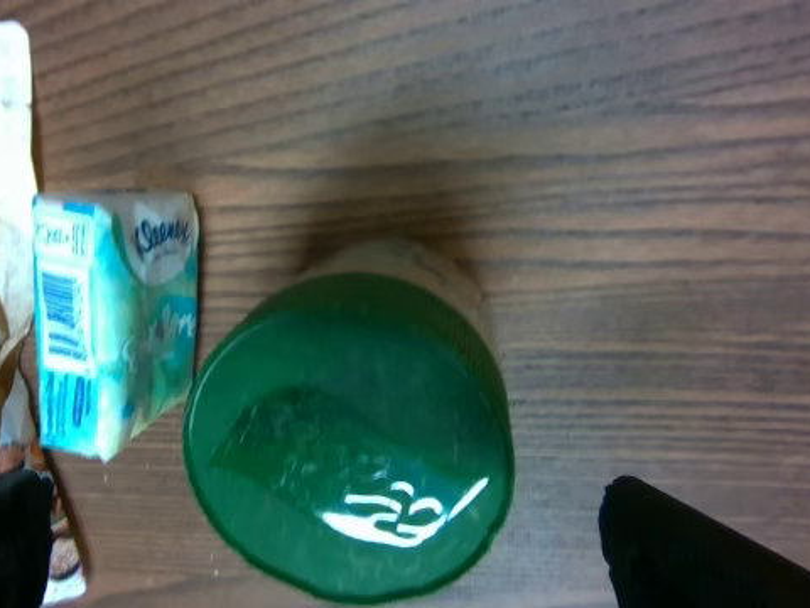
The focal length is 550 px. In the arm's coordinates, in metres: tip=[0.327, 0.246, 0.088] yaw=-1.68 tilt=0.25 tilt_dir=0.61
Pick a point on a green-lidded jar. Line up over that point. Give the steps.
Green-lidded jar: pixel (345, 429)
Where the gripper would land: (347, 470)
Error right in the image ≈ -0.001 m
Error up in the image ≈ 0.008 m
Image right, in the arm's axes = (cos(yaw), sin(yaw)) = (cos(-1.68), sin(-1.68)) = (-0.109, -0.994)
Image up, in the arm's axes = (-sin(yaw), cos(yaw)) = (0.994, -0.109)
Move = error right * image right + error up * image up = -0.001 * (-0.109, -0.994) + 0.008 * (0.994, -0.109) = (0.008, 0.000) m
Goal = tip + move = (0.327, 0.246) + (0.008, 0.000) = (0.335, 0.246) m
Distance to move = sqrt(0.008^2 + 0.000^2) = 0.008 m
Lined up already (within 0.02 m)? 0.008 < 0.02, so yes
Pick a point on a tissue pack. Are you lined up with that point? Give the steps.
Tissue pack: pixel (117, 321)
Where the gripper would land: (347, 470)
Error right in the image ≈ -0.069 m
Error up in the image ≈ 0.016 m
Image right, in the arm's axes = (cos(yaw), sin(yaw)) = (cos(-1.68), sin(-1.68)) = (-0.109, -0.994)
Image up, in the arm's axes = (-sin(yaw), cos(yaw)) = (0.994, -0.109)
Move = error right * image right + error up * image up = -0.069 * (-0.109, -0.994) + 0.016 * (0.994, -0.109) = (0.023, 0.067) m
Goal = tip + move = (0.327, 0.246) + (0.023, 0.067) = (0.350, 0.313) m
Distance to move = sqrt(0.023^2 + 0.067^2) = 0.071 m
Lined up (within 0.02 m)? 0.071 >= 0.02, so no
